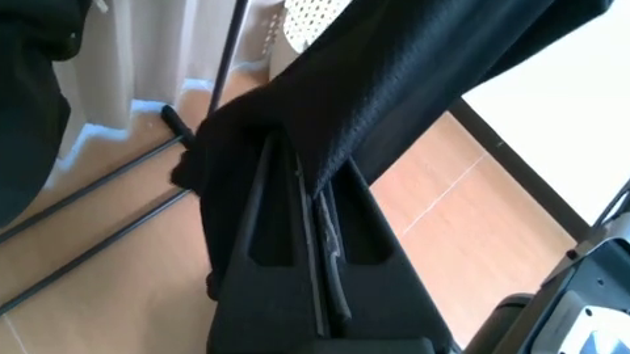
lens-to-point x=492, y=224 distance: 5.4 ft.
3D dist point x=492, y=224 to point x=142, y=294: 4.1 ft.
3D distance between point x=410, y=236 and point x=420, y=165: 1.0 ft.
